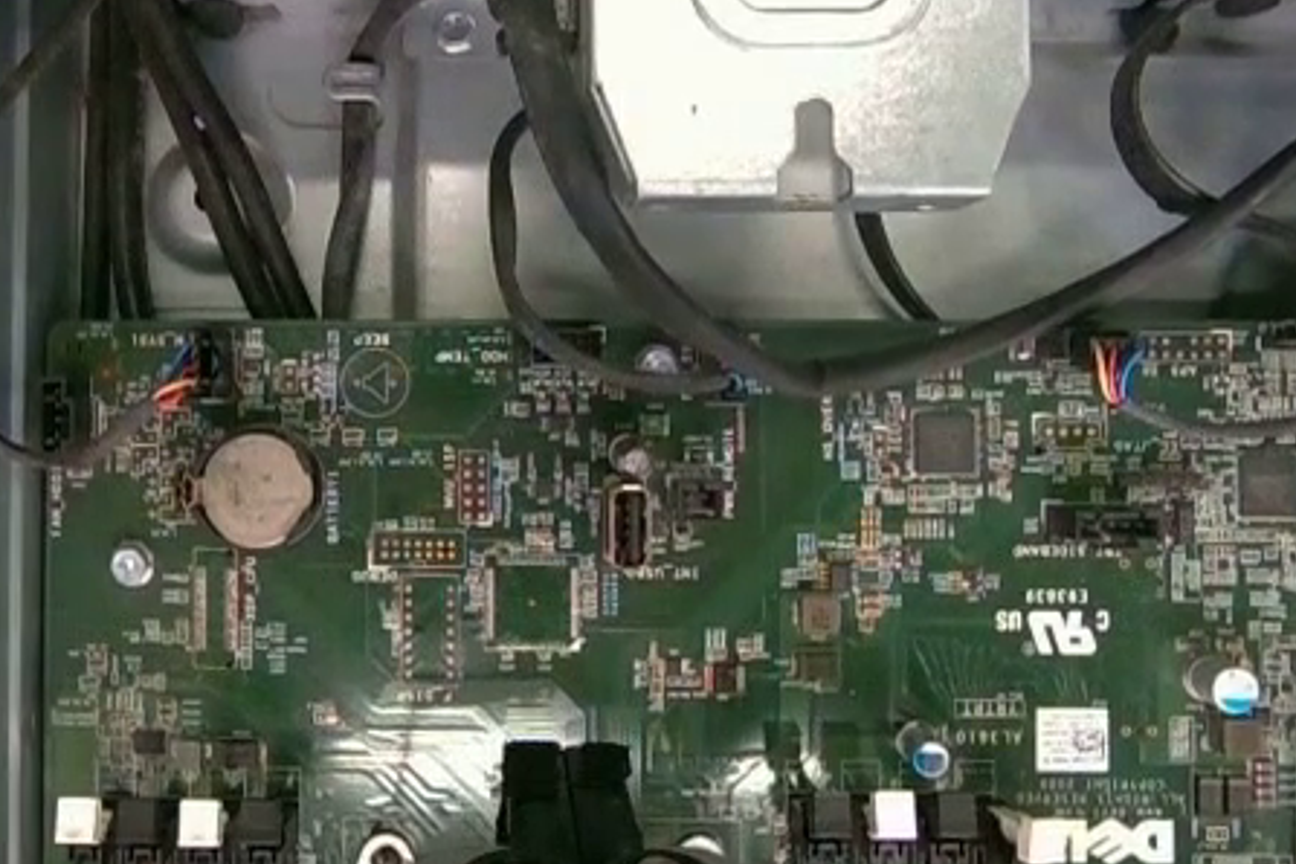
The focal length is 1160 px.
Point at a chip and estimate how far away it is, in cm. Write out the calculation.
Pixel: (1271, 476)
Opposite edges: (1271, 445), (1271, 517)
Size in pixels = 517 - 445 = 72 px
Real size: about 1.3 cm
Depth = focal length * real size / size in pixels = 1160 * 1.3 / 72 = 20.9 cm
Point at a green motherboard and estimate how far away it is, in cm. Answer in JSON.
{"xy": [981, 607], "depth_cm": 20.4}
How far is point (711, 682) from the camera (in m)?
0.20
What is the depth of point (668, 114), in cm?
12.6
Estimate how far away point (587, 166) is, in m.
0.14
